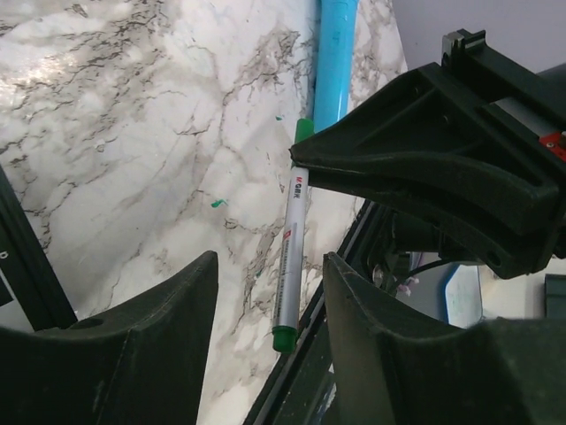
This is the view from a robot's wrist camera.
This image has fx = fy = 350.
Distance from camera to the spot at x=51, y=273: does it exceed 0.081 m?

Yes.

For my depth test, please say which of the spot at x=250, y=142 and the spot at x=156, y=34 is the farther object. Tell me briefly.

Farther: the spot at x=250, y=142

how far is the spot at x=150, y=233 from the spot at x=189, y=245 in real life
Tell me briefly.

Roughly 0.029 m.

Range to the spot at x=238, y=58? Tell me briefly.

Roughly 0.265 m from the viewpoint.

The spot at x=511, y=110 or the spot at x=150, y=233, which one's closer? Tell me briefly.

The spot at x=511, y=110 is nearer the lens.

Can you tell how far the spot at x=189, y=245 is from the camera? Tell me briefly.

Depth: 0.226 m.

